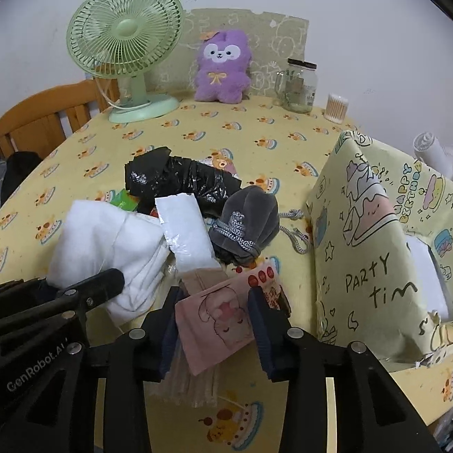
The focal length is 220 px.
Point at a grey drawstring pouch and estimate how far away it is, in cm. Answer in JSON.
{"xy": [246, 220], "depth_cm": 14.5}
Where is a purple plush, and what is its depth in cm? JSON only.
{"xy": [222, 66], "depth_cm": 38.4}
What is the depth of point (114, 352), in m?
0.061
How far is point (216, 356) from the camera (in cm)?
9.9
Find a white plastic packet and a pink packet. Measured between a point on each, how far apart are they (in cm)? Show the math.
White plastic packet: at (185, 230), depth ≈ 14.1 cm
Pink packet: at (217, 322), depth ≈ 10.7 cm
Offset in the image plane ≈ 5.4 cm
Depth offset = 14.1 - 10.7 = 3.4 cm
Total distance = √(offset in the image plane² + depth offset²) = √(5.4² + 3.4²) = 6.4 cm
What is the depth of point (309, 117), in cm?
42.5
